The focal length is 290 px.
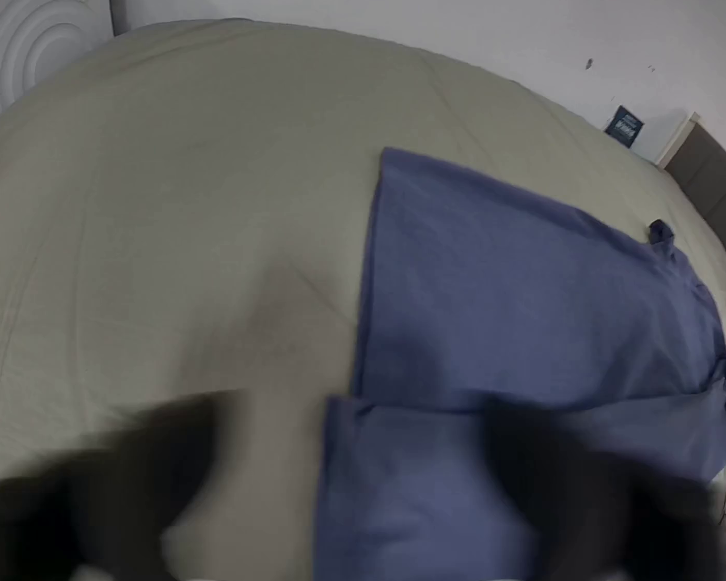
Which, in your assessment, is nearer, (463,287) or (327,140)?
(463,287)

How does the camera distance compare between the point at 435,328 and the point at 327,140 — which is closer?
the point at 435,328

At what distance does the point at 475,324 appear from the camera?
0.591ft

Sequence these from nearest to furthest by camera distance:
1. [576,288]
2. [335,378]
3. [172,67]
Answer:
[335,378]
[576,288]
[172,67]

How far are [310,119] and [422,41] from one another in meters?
0.709

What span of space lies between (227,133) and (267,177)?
0.079 meters

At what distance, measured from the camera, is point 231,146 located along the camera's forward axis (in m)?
0.215

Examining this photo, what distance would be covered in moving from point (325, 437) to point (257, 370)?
4.8 centimetres

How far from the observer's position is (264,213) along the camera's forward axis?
0.614 ft

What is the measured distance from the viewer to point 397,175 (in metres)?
0.233

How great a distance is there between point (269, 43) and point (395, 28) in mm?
460

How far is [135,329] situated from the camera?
131 millimetres

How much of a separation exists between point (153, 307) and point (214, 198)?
89 mm

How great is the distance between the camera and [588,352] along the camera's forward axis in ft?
0.615

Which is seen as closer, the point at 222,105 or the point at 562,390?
the point at 562,390

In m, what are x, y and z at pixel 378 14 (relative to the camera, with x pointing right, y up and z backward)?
(0.054, 0.776, -0.581)

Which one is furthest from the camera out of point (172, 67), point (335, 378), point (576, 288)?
point (172, 67)

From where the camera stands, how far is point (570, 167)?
0.356 meters

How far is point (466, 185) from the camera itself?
0.247 metres

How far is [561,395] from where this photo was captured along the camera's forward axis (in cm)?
16.5

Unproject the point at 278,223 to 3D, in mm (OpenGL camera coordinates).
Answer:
(-56, 44, -185)

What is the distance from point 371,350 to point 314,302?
41 millimetres

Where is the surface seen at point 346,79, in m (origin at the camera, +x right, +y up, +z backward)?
(-0.020, 0.289, -0.334)
